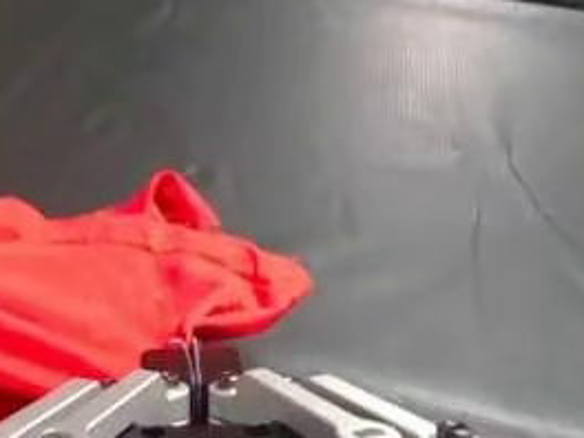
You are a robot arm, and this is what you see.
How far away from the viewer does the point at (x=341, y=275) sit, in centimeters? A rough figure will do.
around 32 cm

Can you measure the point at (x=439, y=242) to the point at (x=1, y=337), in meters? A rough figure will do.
around 0.20 m

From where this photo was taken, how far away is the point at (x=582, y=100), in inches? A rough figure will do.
around 18 in

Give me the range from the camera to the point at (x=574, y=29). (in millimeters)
around 514 mm

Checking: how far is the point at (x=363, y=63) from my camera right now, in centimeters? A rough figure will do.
around 45 cm

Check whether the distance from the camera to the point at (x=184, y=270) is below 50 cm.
yep

